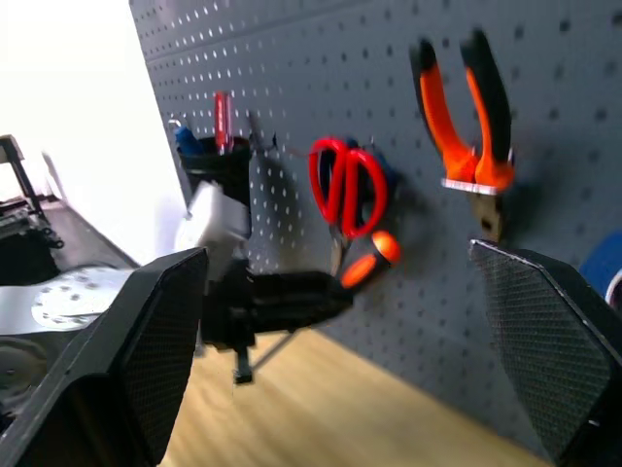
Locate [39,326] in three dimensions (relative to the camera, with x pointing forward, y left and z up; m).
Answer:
(0.245, 0.172, -0.061)

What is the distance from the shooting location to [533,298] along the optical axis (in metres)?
0.078

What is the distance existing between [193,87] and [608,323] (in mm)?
589

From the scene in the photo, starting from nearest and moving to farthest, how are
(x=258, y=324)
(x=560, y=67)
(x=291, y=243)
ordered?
1. (x=560, y=67)
2. (x=258, y=324)
3. (x=291, y=243)

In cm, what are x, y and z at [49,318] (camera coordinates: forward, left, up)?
(24.7, 16.7, -5.6)

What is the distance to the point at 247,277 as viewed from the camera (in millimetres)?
312

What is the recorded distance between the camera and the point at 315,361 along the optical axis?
47.8 centimetres

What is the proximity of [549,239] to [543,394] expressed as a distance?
0.232 metres

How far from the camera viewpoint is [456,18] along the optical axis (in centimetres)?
26.3

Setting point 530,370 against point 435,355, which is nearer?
point 530,370

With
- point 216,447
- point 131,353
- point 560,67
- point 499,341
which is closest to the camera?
point 131,353

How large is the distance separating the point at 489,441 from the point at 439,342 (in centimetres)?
9.7

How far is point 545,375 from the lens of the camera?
73 mm

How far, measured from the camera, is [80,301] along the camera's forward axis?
254mm

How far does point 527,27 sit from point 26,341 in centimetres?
38.5

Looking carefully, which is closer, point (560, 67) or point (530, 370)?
point (530, 370)

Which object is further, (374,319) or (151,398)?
(374,319)

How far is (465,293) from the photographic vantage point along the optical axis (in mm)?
342

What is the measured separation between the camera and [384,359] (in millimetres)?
485

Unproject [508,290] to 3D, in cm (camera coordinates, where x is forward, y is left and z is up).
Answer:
(8.7, -4.7, -1.3)

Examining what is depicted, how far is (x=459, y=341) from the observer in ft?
1.248

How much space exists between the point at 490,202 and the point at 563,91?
80 mm
